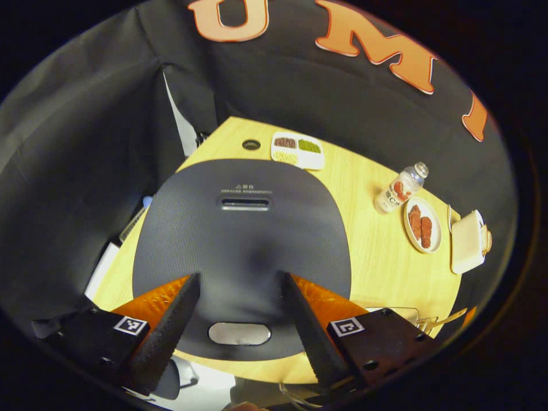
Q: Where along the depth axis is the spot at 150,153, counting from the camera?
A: 793 millimetres
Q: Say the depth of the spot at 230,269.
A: 162 millimetres
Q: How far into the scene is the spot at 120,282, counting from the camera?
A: 249 millimetres
